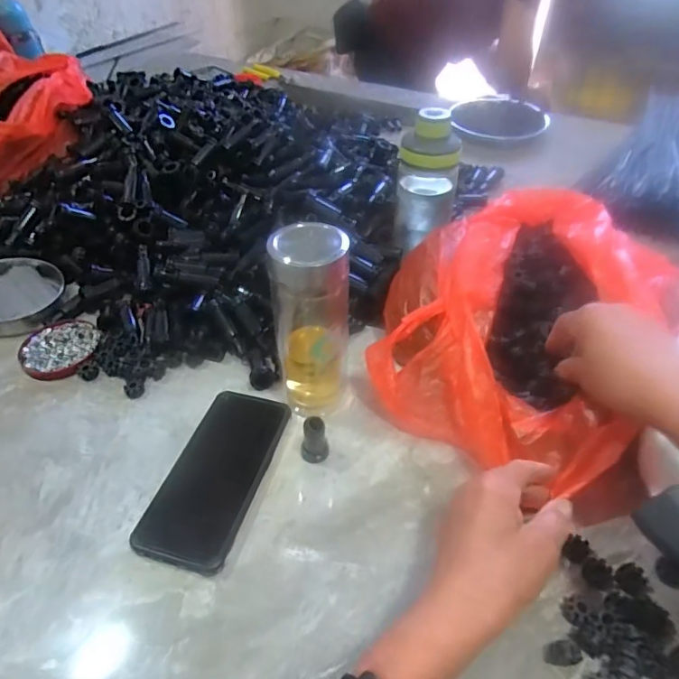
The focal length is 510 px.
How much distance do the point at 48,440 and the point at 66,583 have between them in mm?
144

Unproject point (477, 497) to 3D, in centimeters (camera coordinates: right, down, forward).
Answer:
(8.9, 10.3, 33.2)

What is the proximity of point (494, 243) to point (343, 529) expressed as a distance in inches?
11.75

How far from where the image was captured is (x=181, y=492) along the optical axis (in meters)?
0.427

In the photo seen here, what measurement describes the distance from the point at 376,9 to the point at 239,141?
109.8 centimetres

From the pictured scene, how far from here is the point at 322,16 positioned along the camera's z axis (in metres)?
2.117

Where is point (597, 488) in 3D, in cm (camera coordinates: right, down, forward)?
(21.0, 12.1, 41.9)

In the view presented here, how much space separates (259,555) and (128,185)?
503mm

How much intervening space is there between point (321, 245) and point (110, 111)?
0.551 meters

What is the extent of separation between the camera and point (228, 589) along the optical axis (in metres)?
0.379

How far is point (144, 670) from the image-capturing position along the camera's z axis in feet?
1.119

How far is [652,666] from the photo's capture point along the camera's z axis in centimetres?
33.2

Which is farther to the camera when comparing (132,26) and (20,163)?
(132,26)

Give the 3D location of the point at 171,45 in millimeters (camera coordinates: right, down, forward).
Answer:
(-472, -823, 1438)

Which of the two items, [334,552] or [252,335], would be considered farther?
[252,335]

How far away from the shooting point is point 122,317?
0.580m

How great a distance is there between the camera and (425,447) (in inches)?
18.49

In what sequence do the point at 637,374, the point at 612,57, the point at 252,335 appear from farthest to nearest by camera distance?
the point at 612,57 → the point at 252,335 → the point at 637,374

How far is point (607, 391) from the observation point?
0.359 m

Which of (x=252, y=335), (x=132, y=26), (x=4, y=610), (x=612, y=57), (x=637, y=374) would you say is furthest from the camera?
(x=612, y=57)

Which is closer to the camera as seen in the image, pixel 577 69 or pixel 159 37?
pixel 159 37

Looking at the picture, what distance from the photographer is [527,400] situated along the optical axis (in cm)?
45.3

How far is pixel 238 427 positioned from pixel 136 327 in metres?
0.191
